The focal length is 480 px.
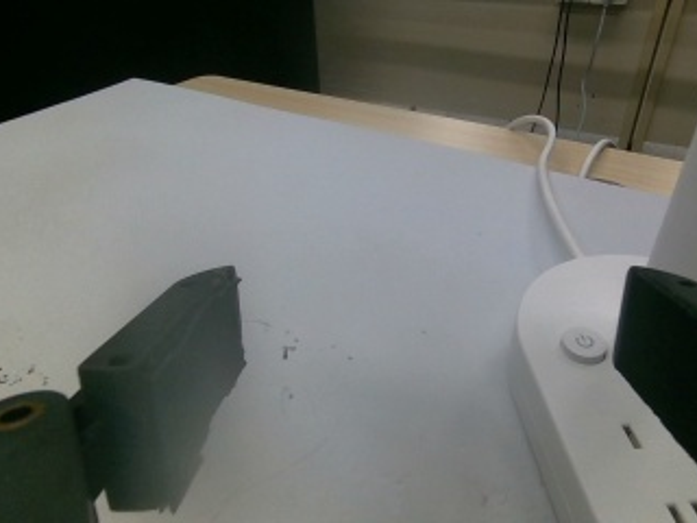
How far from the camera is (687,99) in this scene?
3.701 ft

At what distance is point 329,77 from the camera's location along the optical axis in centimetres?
168.1

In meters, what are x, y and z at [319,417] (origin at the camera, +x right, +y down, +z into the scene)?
(-0.011, 0.061, 0.188)

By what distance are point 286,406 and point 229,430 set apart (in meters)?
0.02

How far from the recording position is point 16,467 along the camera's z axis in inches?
2.12

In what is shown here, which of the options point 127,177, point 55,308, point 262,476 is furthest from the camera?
point 127,177

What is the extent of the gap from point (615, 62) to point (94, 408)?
56.47 inches

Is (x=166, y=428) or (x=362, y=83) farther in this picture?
(x=362, y=83)

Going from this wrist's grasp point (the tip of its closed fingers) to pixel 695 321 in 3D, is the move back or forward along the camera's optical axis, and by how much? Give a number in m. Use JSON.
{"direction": "back", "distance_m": 0.037}

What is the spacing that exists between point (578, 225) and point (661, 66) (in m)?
1.17

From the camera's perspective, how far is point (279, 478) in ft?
0.56

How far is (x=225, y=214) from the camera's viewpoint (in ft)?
1.05

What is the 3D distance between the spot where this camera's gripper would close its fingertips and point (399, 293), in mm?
130

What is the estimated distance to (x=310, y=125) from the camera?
42.6 cm

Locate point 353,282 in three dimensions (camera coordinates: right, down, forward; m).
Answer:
(0.003, 0.011, 0.252)

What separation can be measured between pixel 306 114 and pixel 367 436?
38.8 centimetres

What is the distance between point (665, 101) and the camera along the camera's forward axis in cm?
115.8

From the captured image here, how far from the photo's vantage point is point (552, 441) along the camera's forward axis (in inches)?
5.68

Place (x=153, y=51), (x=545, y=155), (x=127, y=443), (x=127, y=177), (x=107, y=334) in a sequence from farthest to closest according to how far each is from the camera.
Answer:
(x=153, y=51) → (x=127, y=177) → (x=545, y=155) → (x=107, y=334) → (x=127, y=443)

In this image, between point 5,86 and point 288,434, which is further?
point 5,86

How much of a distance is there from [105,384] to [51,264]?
0.27 meters

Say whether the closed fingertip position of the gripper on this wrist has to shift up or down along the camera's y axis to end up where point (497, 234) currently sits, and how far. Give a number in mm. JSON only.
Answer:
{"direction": "up", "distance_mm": 22}

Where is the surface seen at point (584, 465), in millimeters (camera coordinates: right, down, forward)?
(67, 58, 130)

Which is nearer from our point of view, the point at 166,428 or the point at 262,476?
the point at 166,428

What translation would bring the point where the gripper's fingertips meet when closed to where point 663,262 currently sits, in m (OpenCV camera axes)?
(0.081, -0.006, 0.029)

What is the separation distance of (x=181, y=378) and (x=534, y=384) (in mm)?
123

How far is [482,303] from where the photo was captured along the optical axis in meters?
0.23
